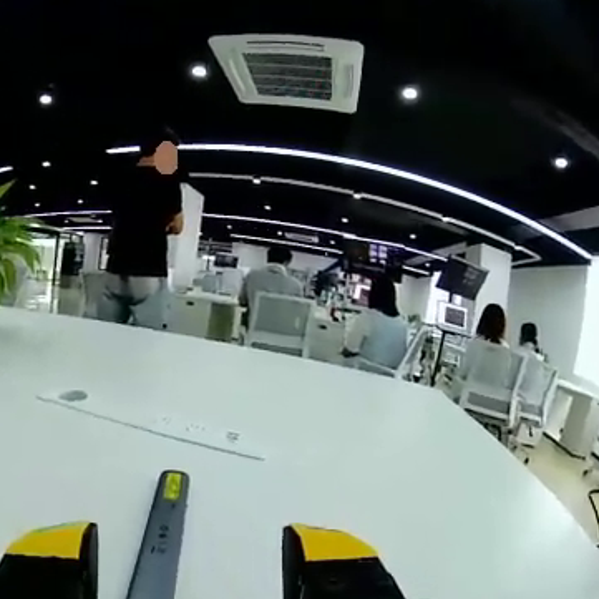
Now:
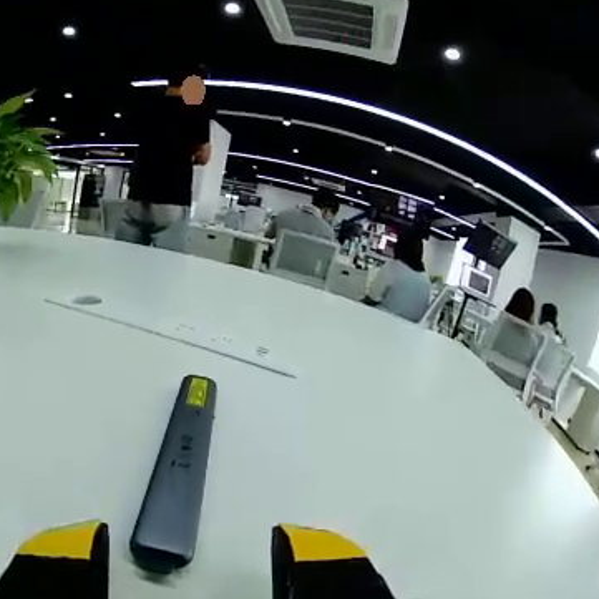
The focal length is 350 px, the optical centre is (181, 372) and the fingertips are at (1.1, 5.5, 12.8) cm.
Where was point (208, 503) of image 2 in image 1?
[183, 580]
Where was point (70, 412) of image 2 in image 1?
[67, 508]
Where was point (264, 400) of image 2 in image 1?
[237, 484]
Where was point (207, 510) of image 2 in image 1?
[182, 585]
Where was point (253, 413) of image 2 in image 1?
[226, 498]
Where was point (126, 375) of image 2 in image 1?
[112, 472]
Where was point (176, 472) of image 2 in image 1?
[155, 556]
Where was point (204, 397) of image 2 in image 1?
[179, 490]
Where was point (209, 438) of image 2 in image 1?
[183, 526]
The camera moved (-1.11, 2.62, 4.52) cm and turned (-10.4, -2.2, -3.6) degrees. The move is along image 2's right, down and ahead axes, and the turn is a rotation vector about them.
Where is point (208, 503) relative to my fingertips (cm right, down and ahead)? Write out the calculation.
In image 1: (183, 580)
Lens distortion: too large to triangulate
Depth ≈ 15.7 cm
Right of the camera ≈ 1.3 cm
Down from the camera ≈ 6.2 cm
Offset = (right, down, depth) - fingertips = (1.3, 6.2, 15.7) - (1.1, 5.5, 12.8) = (0.2, 0.7, 2.9) cm
If I closed now, would that point be between the fingertips? no
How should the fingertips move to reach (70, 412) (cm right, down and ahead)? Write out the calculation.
In image 1: (67, 508)
Lens distortion: too large to triangulate
Depth ≈ 20.3 cm
Right of the camera ≈ -6.7 cm
Down from the camera ≈ 2.4 cm
Offset = (right, down, depth) - fingertips = (-6.7, 2.4, 20.3) - (1.1, 5.5, 12.8) = (-7.8, -3.1, 7.5) cm
If I closed now, would that point be between the fingertips? no
